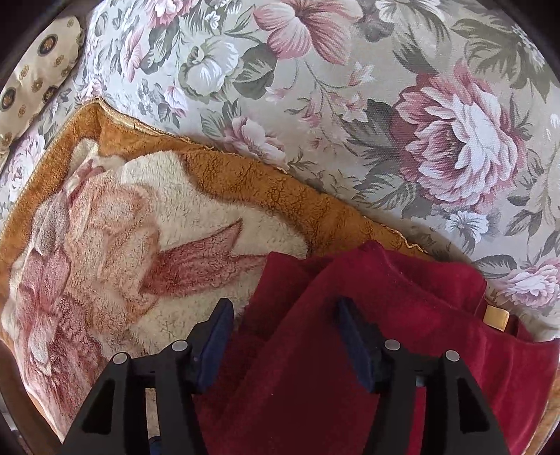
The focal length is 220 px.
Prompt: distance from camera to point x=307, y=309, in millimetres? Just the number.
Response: 100

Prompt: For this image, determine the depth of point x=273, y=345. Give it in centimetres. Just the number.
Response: 9.2

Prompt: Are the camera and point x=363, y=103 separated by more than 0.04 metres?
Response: Yes.

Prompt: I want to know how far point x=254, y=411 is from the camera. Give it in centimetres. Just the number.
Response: 7.8

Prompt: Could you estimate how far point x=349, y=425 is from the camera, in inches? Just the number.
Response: 3.0

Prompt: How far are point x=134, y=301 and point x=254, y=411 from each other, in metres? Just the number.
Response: 0.115

